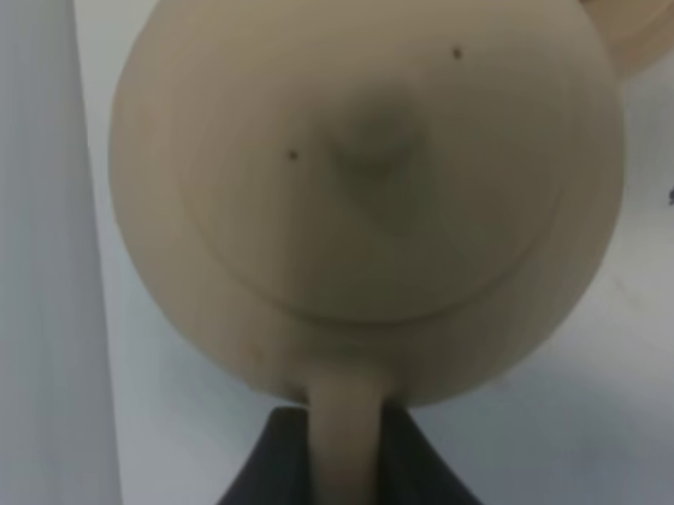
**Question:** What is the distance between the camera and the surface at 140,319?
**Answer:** about 0.260 metres

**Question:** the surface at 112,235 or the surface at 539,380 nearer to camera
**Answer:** the surface at 539,380

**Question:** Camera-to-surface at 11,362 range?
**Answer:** about 0.276 metres

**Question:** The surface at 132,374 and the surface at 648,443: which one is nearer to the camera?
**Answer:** the surface at 648,443

